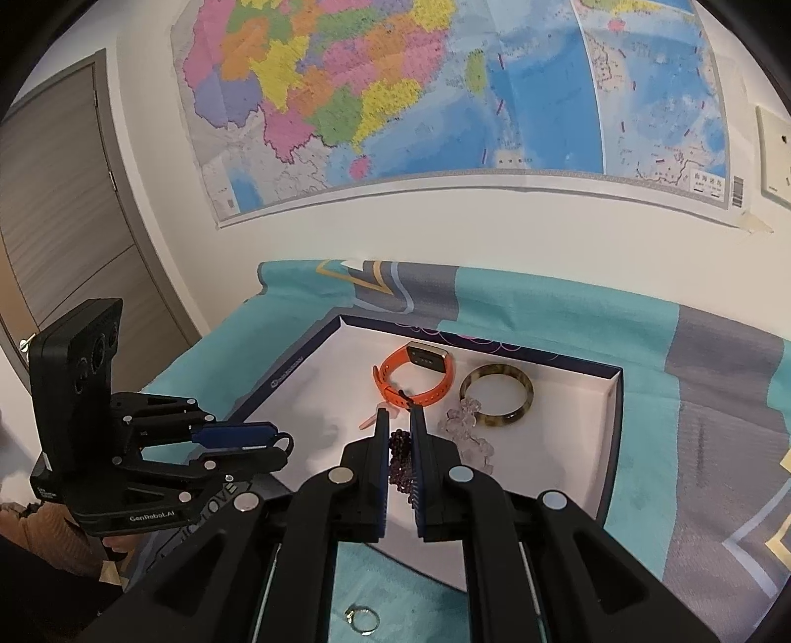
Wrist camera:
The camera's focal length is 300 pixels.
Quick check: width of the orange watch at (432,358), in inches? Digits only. 2.7
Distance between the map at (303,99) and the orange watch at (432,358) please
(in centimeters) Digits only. 37.8
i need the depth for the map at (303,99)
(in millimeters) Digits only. 297
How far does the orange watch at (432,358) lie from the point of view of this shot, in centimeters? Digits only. 27.3
